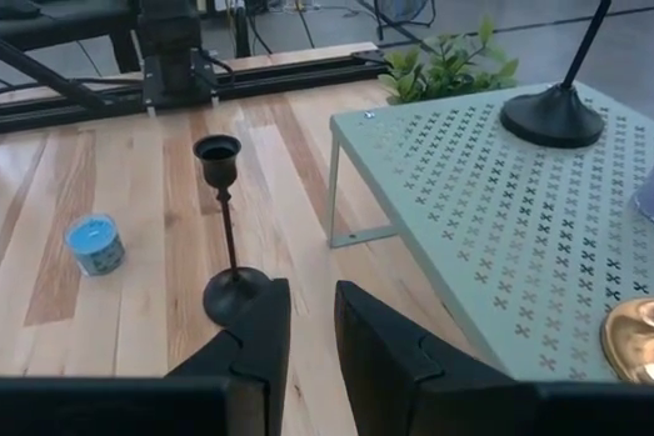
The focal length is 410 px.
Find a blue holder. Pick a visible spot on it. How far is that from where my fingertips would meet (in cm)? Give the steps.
Where the fingertips would meet: pixel (314, 296), depth ≈ 10.9 cm
Blue holder: pixel (91, 235), depth ≈ 40.9 cm
Forward = object depth - fingertip depth = 40.9 - 10.9 = 30.0 cm
Right of the fingertips ≈ -19.5 cm
Down from the fingertips ≈ -1.0 cm
Straight-line distance = √(forward² + right² + down²) = √(30.0² + (-19.5)² + (-1.0)²) = 35.8 cm
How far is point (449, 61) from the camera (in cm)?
43.5
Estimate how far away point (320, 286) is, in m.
0.396
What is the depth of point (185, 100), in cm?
66.1
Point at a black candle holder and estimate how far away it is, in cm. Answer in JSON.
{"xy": [236, 285], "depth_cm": 37.8}
